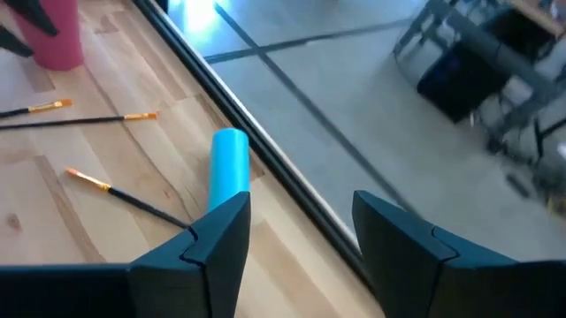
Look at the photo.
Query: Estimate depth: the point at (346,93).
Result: 81.7 inches.
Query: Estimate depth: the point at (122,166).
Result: 13.8 inches.
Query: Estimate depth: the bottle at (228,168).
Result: 13.6 inches.
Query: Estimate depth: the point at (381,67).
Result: 96.7 inches.
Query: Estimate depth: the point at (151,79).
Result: 17.5 inches.
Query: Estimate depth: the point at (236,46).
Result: 77.7 inches.
